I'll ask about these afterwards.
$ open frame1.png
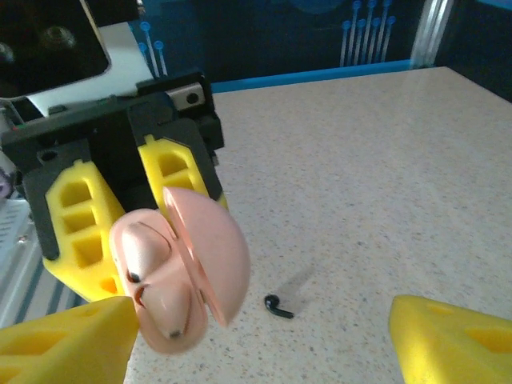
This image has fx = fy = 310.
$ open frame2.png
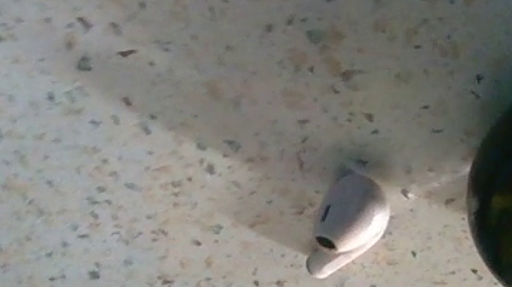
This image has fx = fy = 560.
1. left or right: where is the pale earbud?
right
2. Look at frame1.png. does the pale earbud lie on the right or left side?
left
